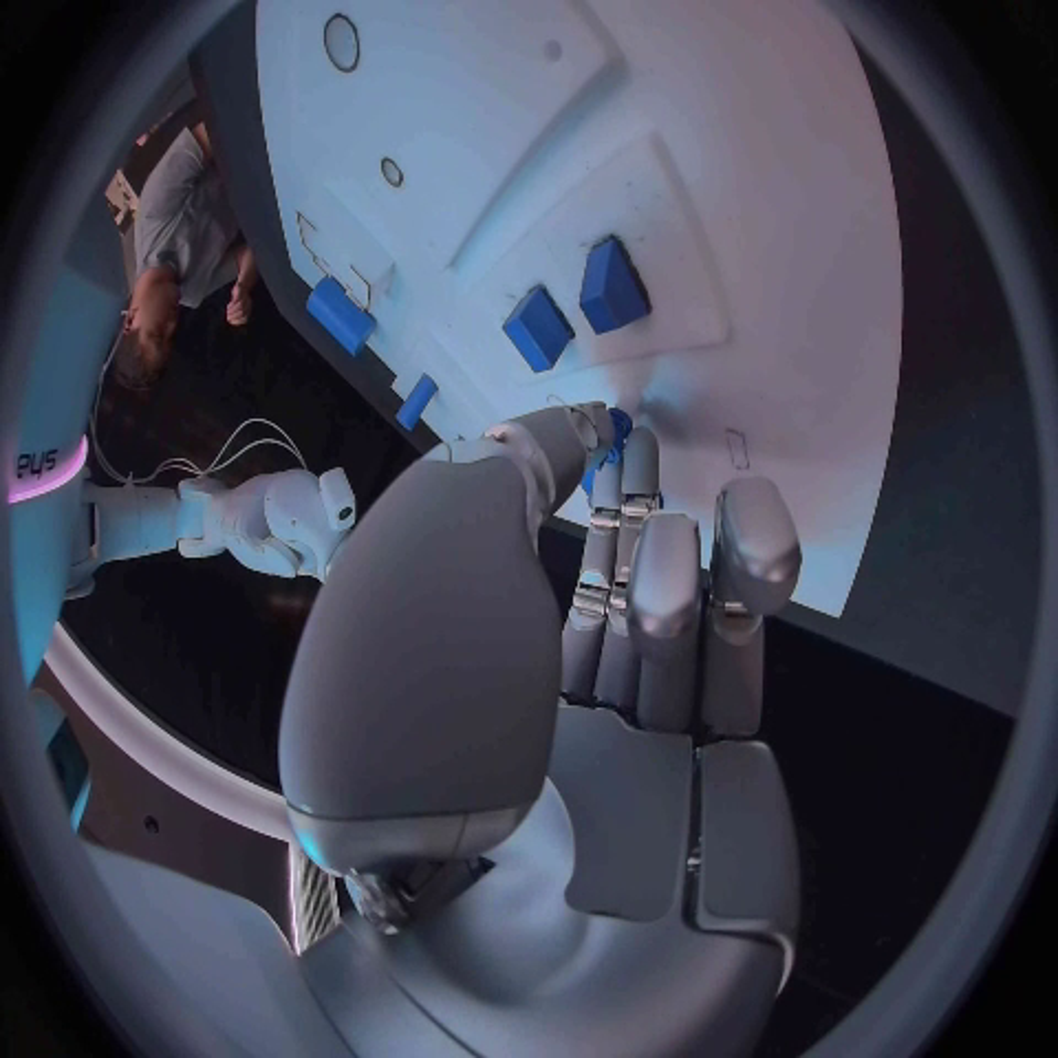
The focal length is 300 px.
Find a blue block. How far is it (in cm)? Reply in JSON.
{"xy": [611, 292], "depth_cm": 7.2}
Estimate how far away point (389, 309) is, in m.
0.197
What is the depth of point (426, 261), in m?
0.130
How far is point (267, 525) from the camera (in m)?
0.304
